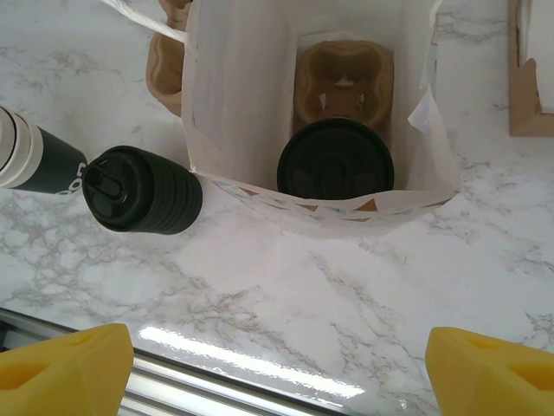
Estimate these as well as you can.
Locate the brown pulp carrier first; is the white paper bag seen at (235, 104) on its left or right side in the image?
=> left
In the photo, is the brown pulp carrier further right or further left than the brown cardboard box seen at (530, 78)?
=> left
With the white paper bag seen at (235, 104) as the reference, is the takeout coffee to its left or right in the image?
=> right
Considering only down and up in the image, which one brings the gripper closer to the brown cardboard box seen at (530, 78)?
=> up
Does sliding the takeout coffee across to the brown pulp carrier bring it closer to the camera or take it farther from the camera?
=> farther
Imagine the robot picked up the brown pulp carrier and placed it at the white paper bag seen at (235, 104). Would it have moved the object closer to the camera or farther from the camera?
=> closer
